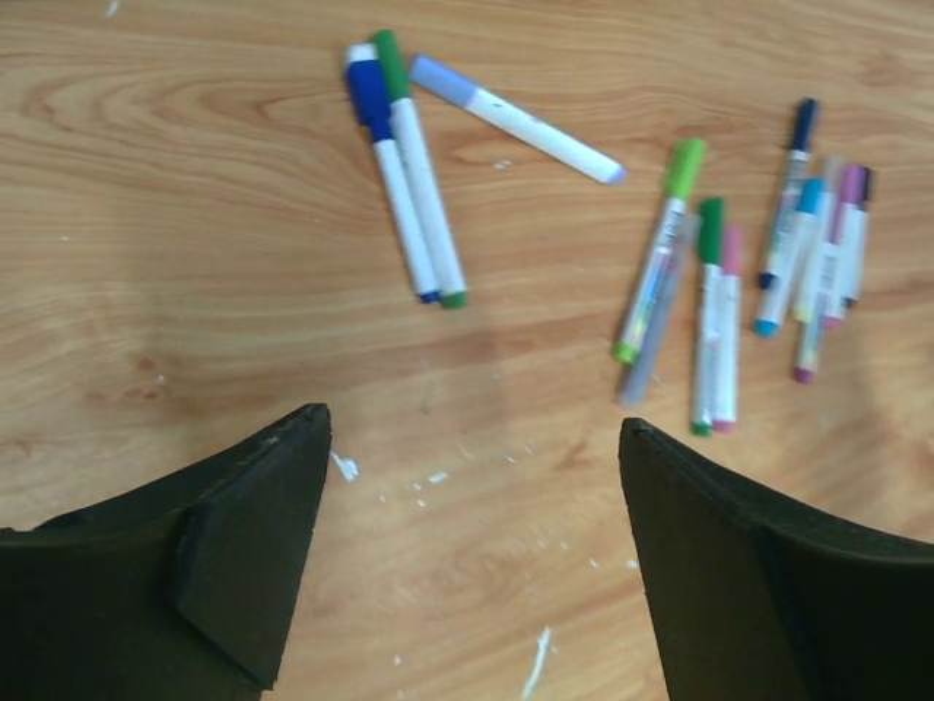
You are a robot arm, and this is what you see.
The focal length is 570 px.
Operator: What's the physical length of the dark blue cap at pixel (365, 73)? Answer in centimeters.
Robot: 3.9 cm.
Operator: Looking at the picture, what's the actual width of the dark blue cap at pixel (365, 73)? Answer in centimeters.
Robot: 1.5 cm.
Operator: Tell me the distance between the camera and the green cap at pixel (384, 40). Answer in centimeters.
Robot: 24.4 cm.
